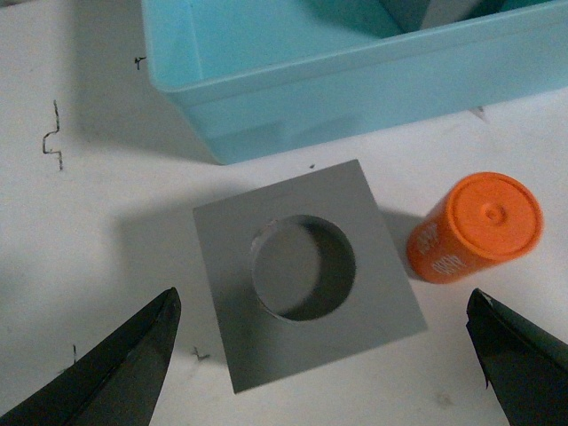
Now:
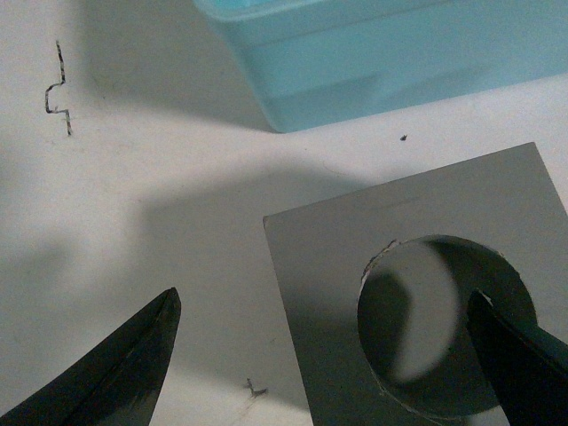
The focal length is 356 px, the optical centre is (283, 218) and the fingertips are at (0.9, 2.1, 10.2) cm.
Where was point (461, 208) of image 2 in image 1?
[312, 198]
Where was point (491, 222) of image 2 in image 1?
[330, 206]
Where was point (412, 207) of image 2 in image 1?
[283, 199]
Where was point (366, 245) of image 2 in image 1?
[255, 223]
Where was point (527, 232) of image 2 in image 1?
[351, 211]
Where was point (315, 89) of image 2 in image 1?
[240, 132]
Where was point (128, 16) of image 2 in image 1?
[109, 82]
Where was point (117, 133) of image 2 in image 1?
[98, 167]
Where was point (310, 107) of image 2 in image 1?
[240, 145]
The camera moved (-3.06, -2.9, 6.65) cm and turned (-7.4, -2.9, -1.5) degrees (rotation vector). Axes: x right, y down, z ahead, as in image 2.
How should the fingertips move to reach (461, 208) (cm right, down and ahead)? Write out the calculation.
Match in image 1: (312, 198)
Lens distortion: small
Without the rotation = (312, 198) rotated by (7.4, 2.9, 1.5) degrees = (332, 152)
Disparity in x = 332 - 461 = -129 px
Pixels from centre = 332 - 283 = 49 px
Depth = (focal length × move right - pixels from centre × move ahead) / disparity = (356 × (-3.06) - 49 × 6.65) / (-129) = (-1089.36 - 325.85) / (-129) = -1415.21 / (-129) = 11.0 cm
Right of the camera = (x - centre x) × depth / focal length = (461 - 283) × 11.0 / 356 = 5.5 cm
Down from the camera = (y - centre y) × depth / focal length = (208 - 218) × 11.0 / 356 = -0.3 cm
From the fingertips = (right, down, depth) - fingertips = (5.5, -0.3, 11.0) - (0.9, 2.1, 10.2) = (4.6, -2.4, 0.8) cm
Between the fingers? no
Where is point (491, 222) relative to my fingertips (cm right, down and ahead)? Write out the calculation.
Match in image 1: (330, 206)
Lens distortion: small
Without the rotation = (330, 206) rotated by (7.4, 2.9, 1.5) degrees = (350, 161)
Disparity in x = 350 - 491 = -141 px
Pixels from centre = 350 - 283 = 67 px
Depth = (focal length × move right - pixels from centre × move ahead) / disparity = (356 × (-3.06) - 67 × 6.65) / (-141) = (-1089.36 - 445.55) / (-141) = -1534.91 / (-141) = 10.9 cm
Right of the camera = (x - centre x) × depth / focal length = (491 - 283) × 10.9 / 356 = 6.4 cm
Down from the camera = (y - centre y) × depth / focal length = (222 - 218) × 10.9 / 356 = 0.1 cm
From the fingertips = (right, down, depth) - fingertips = (6.4, 0.1, 10.9) - (0.9, 2.1, 10.2) = (5.5, -2.0, 0.7) cm
Between the fingers? no
